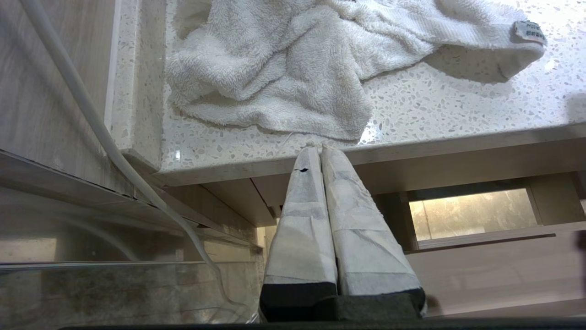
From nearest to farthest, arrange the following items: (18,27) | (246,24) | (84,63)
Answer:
(18,27), (84,63), (246,24)

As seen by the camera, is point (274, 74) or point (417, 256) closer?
point (274, 74)

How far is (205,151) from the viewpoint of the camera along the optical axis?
0.686 feet

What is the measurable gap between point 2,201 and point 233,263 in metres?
0.501

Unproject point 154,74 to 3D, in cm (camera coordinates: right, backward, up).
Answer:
(-10.0, -21.1, 6.9)

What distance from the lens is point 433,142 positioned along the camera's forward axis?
21.4cm

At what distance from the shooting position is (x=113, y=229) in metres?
0.211

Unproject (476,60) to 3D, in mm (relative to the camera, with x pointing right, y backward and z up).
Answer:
(141, -226, 85)

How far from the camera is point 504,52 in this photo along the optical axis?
200 mm

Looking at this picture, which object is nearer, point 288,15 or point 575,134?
point 288,15

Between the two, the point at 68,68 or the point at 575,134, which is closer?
the point at 68,68

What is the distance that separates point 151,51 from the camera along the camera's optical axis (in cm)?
21.1

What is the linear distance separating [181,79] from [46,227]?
112 mm

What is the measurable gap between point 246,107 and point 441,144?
0.144 metres

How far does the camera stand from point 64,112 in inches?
5.51

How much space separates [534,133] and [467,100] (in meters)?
0.056

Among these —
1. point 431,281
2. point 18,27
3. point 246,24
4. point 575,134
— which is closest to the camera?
point 18,27

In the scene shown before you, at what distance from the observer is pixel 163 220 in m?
0.263

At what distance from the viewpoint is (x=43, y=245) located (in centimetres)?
15.2

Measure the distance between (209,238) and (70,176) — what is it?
28.6 cm

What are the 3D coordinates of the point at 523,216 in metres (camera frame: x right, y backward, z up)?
(0.614, -0.780, -0.122)

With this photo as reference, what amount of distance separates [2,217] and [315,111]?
17.7cm

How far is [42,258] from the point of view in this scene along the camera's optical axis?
0.496 ft
